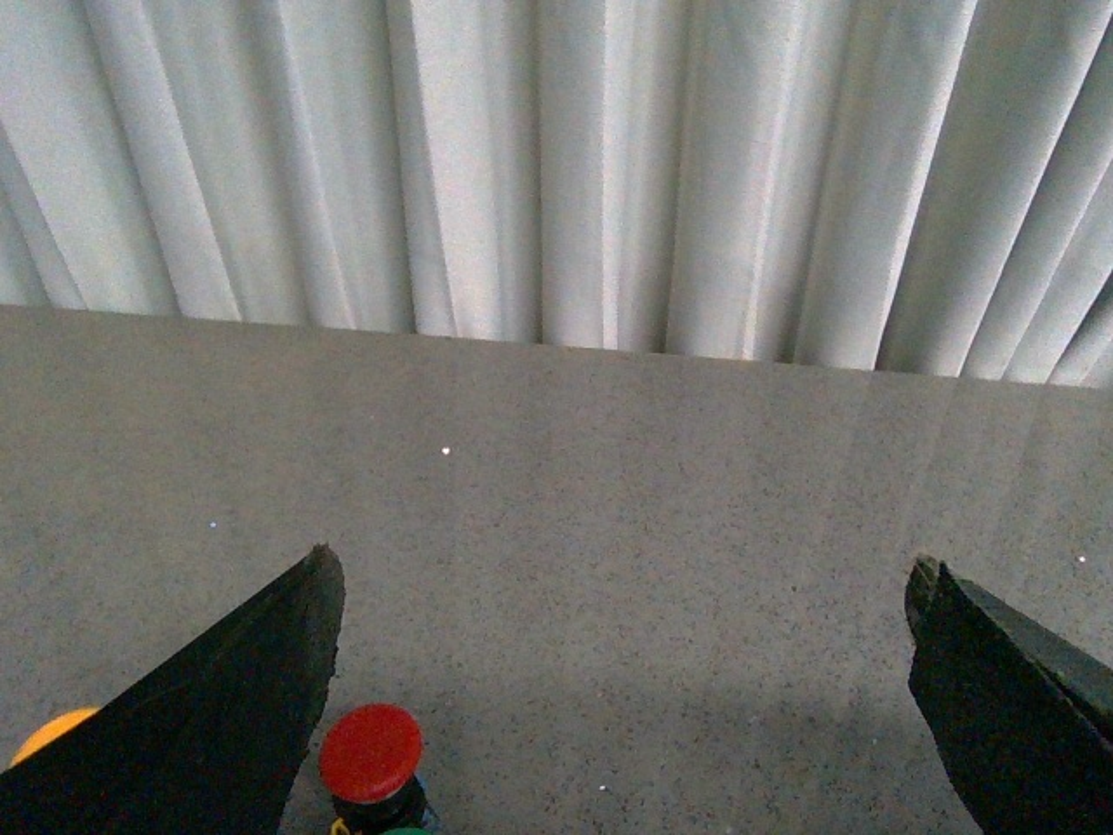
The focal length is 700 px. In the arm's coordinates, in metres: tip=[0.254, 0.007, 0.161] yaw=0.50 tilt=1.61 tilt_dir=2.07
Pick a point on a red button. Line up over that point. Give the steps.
Red button: at (369, 754)
Going straight down, the gripper lands: below the picture
Gap right in the picture ≈ -0.074 m
Gap up in the picture ≈ 0.093 m
Picture right, in the arm's axes = (cos(yaw), sin(yaw)) = (cos(0.50), sin(0.50)) = (0.878, 0.479)
Picture up, in the arm's axes = (-sin(yaw), cos(yaw)) = (-0.479, 0.878)
Move = gap right × picture right + gap up × picture up = -0.074 × (0.878, 0.479) + 0.093 × (-0.479, 0.878) = (-0.110, 0.046) m
Target = tip + move = (0.254, 0.007) + (-0.110, 0.046) = (0.144, 0.053) m
Length of the move = √((-0.110)² + 0.046²) = 0.119 m
Lined up already (within 0.02 m)? 0.119 ≥ 0.02, so no
